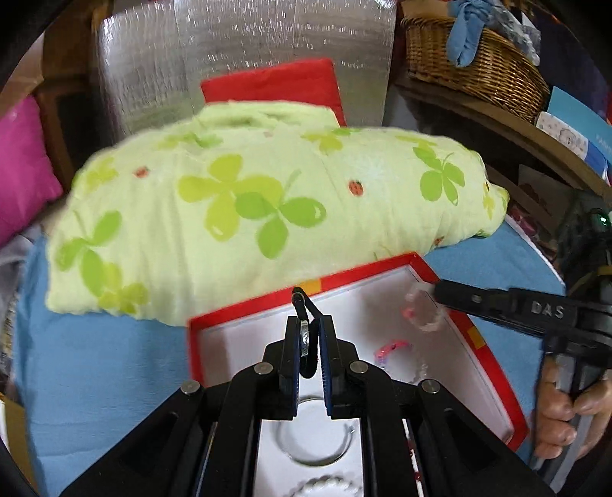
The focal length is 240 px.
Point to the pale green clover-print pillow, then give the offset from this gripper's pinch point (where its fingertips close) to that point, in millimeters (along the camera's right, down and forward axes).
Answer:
(260,214), offset (-44, -81, 92)

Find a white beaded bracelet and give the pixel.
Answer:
[325, 484]

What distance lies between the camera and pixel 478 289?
132mm

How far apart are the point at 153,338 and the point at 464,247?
458 mm

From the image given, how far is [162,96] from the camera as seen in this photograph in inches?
19.68

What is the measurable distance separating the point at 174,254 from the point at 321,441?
219 millimetres

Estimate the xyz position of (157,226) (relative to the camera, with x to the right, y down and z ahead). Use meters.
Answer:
(-0.150, -0.036, 0.201)

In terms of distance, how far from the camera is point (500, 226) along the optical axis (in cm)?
37.8

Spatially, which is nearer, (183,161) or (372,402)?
(372,402)

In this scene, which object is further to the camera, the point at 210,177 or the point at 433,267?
the point at 433,267

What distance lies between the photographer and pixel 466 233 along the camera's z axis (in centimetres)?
29.5

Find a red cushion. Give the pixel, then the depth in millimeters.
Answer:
[275, 88], 544 millimeters

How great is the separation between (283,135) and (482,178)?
1.107ft

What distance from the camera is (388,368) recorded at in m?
0.193

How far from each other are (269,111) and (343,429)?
1.926ft

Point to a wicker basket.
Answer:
(478, 65)

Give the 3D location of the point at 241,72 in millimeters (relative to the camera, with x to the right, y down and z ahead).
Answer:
(-196, -581, 521)

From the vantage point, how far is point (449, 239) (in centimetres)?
29.2

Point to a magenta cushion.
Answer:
(23, 168)

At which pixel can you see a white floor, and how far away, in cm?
(456, 369), 18.7 cm

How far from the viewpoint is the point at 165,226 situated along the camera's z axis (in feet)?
0.670

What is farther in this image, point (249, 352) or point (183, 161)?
point (183, 161)

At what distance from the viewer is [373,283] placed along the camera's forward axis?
259 mm
